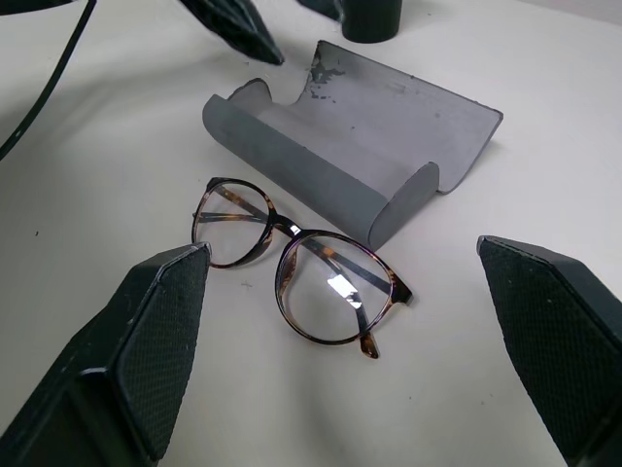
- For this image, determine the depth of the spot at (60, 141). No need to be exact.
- 30 centimeters
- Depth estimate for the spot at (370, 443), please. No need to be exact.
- 14 centimeters
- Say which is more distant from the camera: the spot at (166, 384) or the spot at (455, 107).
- the spot at (455, 107)
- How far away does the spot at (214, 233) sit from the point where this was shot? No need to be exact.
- 22 centimeters
